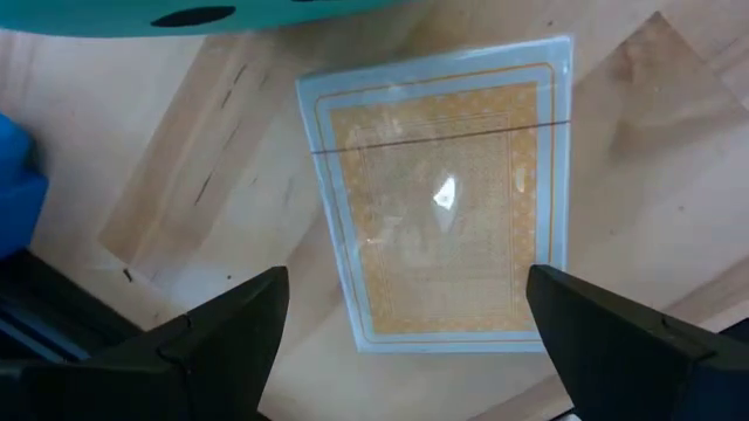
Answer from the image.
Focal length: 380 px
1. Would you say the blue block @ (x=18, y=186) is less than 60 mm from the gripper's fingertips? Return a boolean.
false
